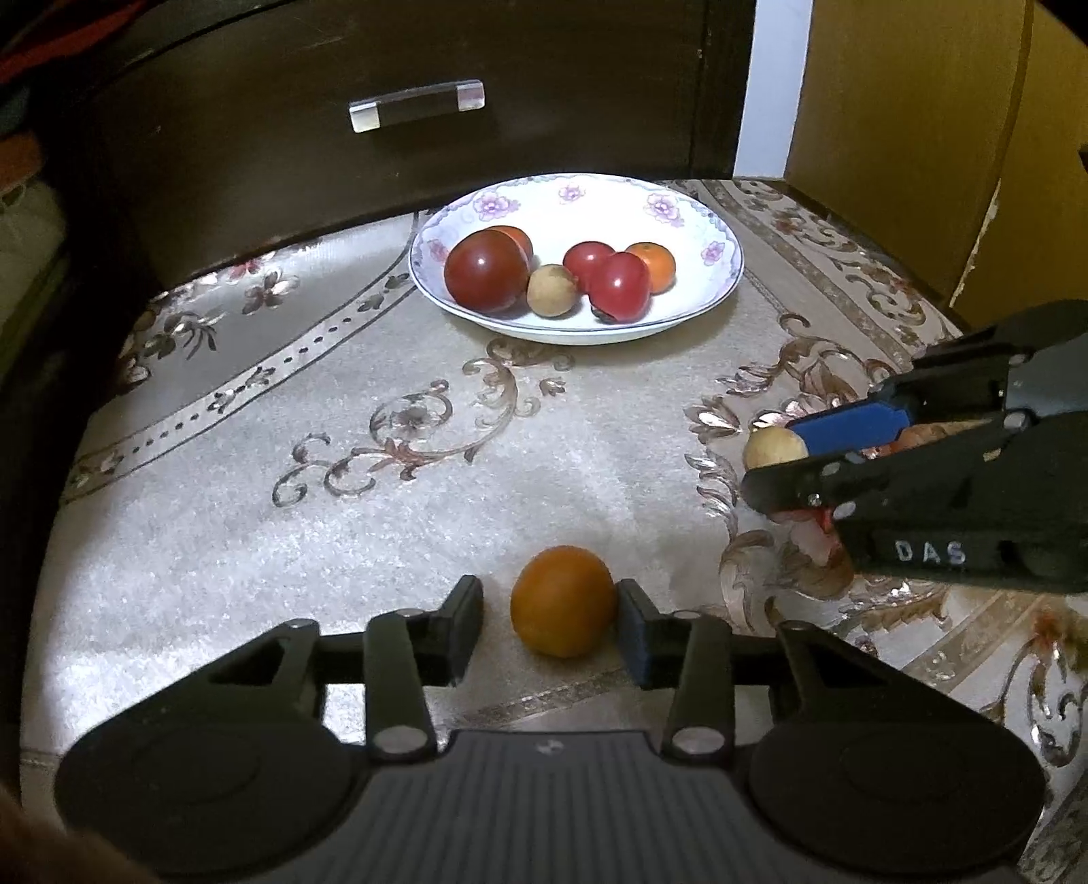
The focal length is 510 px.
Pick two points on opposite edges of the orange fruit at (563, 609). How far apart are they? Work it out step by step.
True size ≈ 3.4 cm
Edges: (563, 545), (563, 659)
Apparent size = 659 - 545 = 114 px
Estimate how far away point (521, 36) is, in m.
0.25
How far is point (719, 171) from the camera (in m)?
0.37
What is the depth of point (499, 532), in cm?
18.3
